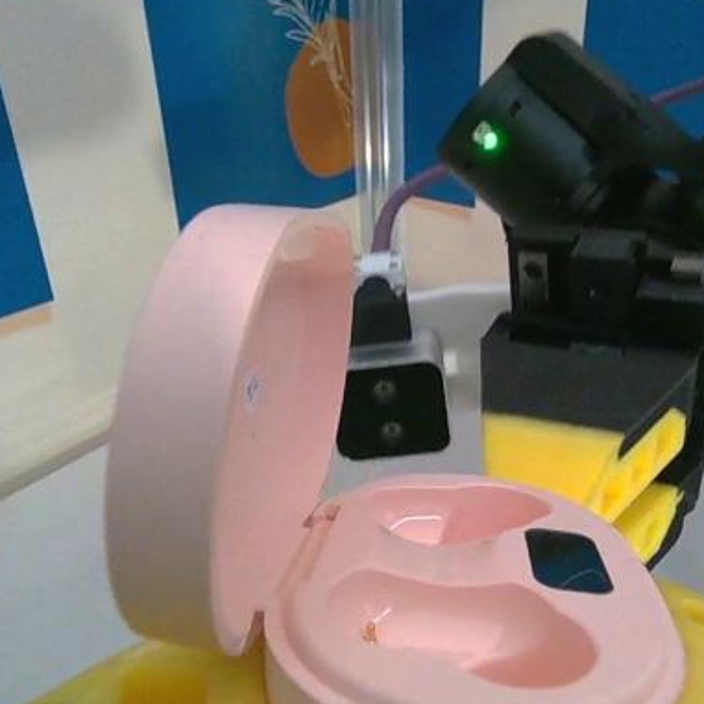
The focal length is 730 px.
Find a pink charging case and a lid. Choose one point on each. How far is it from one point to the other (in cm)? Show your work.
Pink charging case: pixel (472, 642), depth ≈ 6.6 cm
Lid: pixel (230, 392), depth ≈ 5.2 cm
Gap in the image plane ≈ 2.9 cm
Depth gap = 6.6 - 5.2 = 1.4 cm
Distance = √(gap in the image plane² + depth gap²) = √(2.9² + 1.4²) = 3.2 cm
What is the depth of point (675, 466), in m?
0.215
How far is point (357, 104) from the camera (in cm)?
80.9
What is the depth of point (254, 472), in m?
0.077
